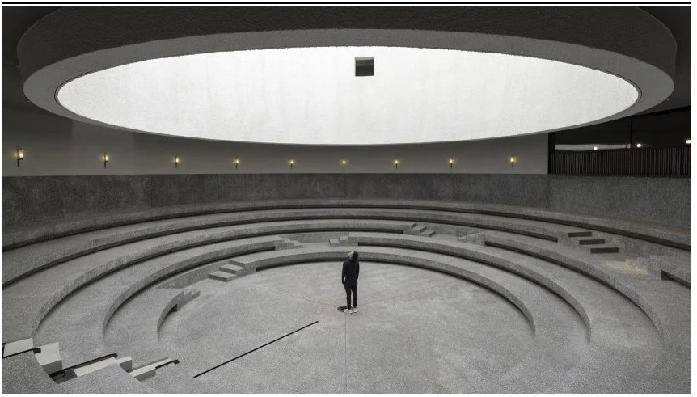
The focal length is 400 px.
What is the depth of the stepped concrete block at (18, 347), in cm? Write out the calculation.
Edge pixels: (3, 350), (33, 343)
True size ≈ 38.9 cm
Size in the image = √((33 - 3)² + (350 - 343)²) = 31 px
Depth = focal length × true size / size in the image = 400 × 38.9 / 31 = 501.9 cm
